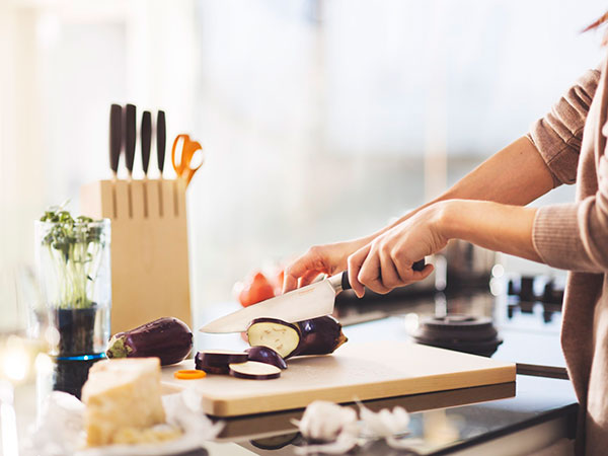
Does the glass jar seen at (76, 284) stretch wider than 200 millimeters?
No.
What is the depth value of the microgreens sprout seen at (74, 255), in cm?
About 148.7 centimeters from the camera.
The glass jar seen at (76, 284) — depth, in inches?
That's 58.3 inches.
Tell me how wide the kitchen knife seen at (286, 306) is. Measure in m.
Approximately 0.036 meters.
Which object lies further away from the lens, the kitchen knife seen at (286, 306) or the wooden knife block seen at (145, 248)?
Looks like the wooden knife block.
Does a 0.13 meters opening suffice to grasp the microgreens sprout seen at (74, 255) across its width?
Yes.
